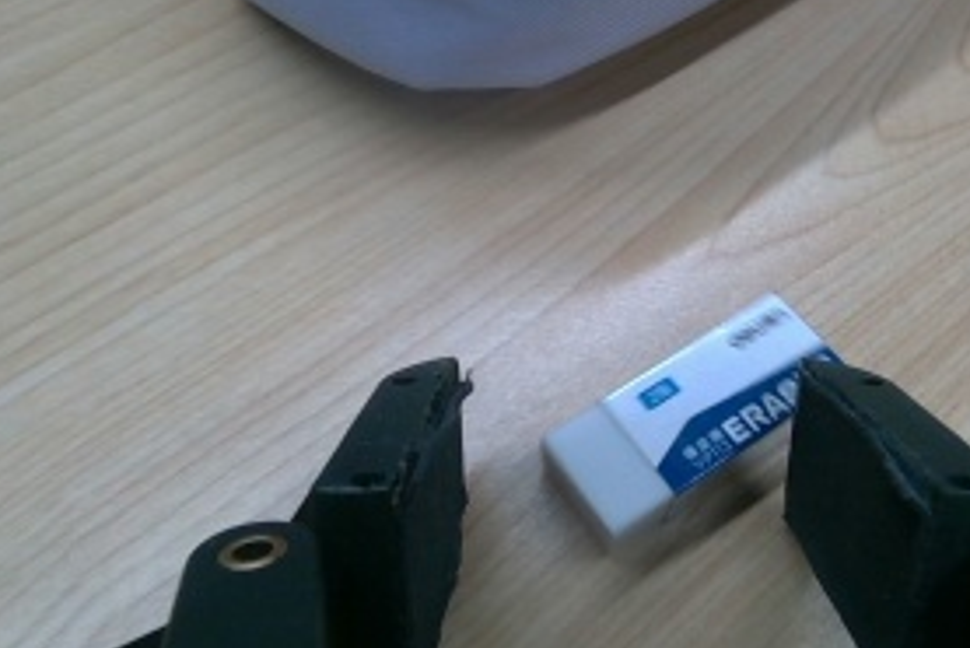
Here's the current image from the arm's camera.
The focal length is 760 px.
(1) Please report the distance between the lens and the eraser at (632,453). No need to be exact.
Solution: 10 centimetres.
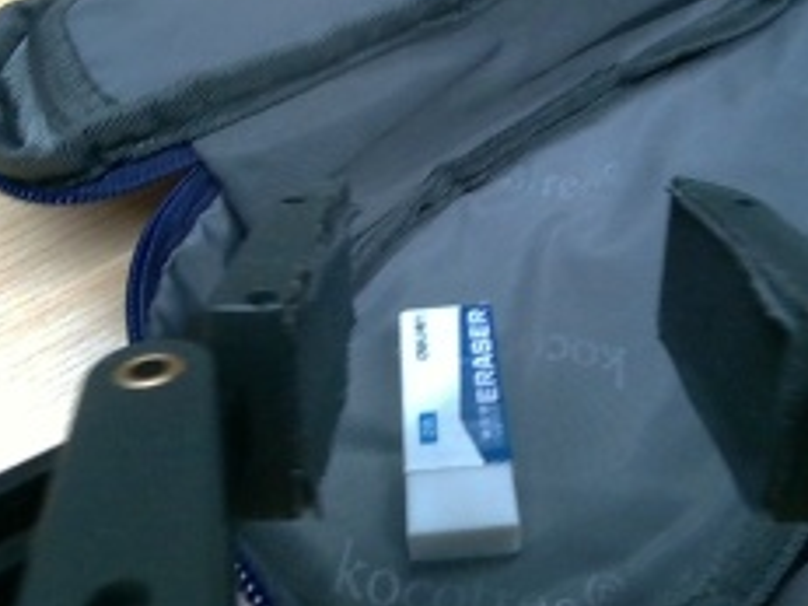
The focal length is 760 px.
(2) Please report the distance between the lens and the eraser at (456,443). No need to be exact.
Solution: 12 centimetres.
